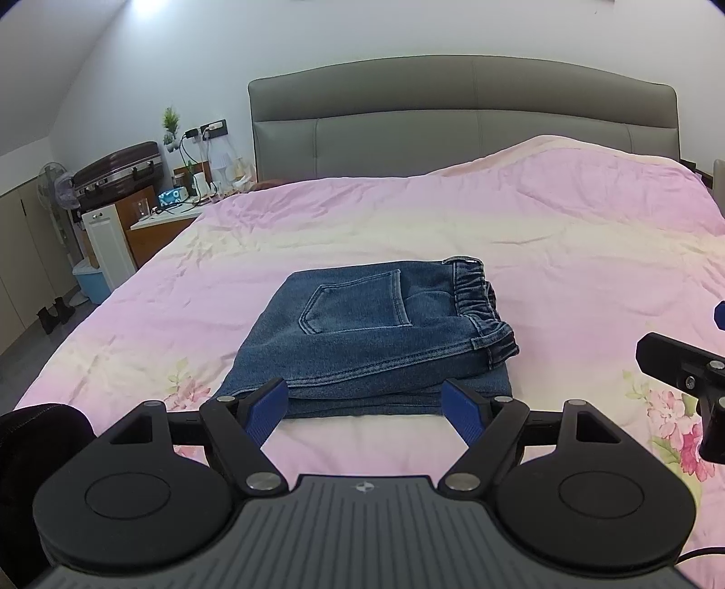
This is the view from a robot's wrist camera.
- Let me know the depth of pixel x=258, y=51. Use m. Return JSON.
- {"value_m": 1.203}
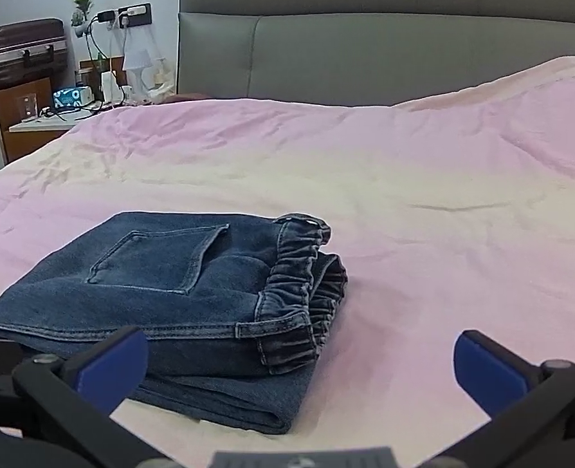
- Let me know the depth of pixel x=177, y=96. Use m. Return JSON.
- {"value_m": 1.399}
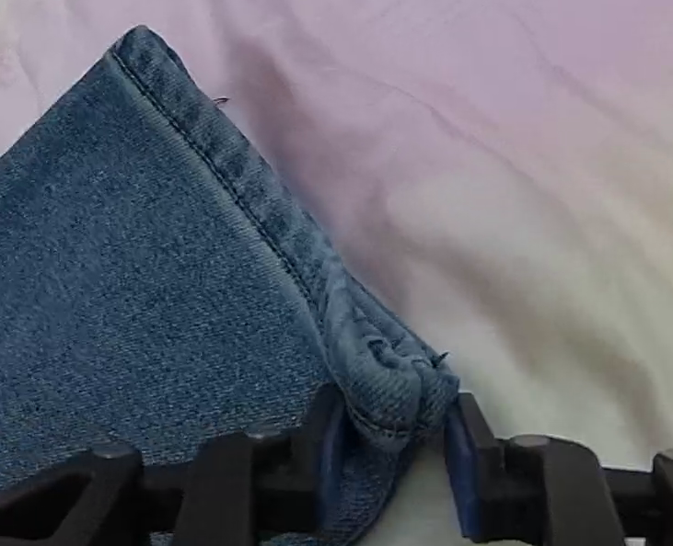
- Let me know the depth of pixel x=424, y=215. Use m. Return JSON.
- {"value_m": 0.197}
